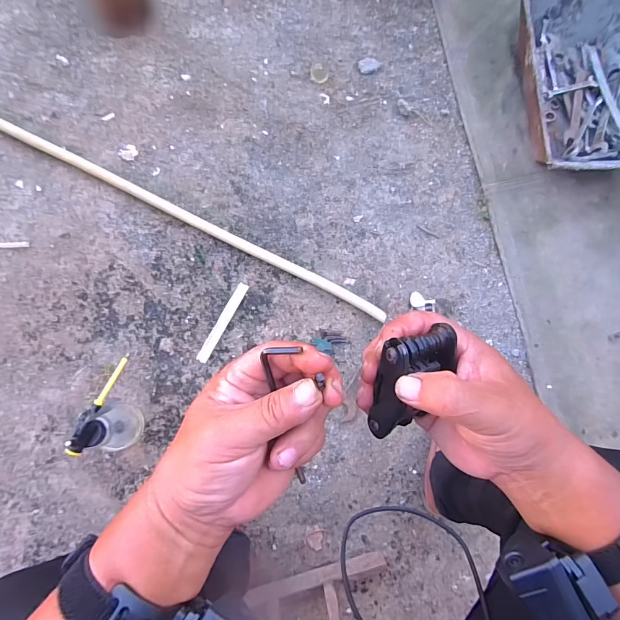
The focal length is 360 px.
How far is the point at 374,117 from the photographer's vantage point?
2.645 ft

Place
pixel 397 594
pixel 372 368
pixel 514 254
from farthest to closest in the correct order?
pixel 514 254 > pixel 397 594 > pixel 372 368

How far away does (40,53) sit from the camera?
0.772m

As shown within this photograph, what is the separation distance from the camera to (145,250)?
0.752 metres

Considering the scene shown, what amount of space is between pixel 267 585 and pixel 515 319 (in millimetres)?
719

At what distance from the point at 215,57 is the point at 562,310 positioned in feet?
3.010

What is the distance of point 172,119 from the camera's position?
779 millimetres

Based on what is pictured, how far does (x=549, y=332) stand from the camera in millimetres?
732

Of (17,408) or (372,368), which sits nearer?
(372,368)

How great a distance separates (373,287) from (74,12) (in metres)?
0.821

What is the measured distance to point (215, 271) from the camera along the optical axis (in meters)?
0.752

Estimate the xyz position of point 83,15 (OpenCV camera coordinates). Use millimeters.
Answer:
(-451, -593, 789)

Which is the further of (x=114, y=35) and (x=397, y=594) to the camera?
(x=114, y=35)

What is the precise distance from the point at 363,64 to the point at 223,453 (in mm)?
895

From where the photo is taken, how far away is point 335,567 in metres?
0.662

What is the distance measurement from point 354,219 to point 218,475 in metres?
0.653

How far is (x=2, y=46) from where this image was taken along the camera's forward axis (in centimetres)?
76.8

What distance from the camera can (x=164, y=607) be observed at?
215 mm

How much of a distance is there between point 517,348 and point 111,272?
2.775 feet

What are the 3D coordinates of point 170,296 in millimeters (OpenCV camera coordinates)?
(-271, -26, 743)

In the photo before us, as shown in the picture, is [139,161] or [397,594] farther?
[139,161]

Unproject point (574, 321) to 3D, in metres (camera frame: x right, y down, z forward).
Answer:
(0.573, 0.024, 0.729)

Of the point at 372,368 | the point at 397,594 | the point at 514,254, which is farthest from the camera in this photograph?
the point at 514,254
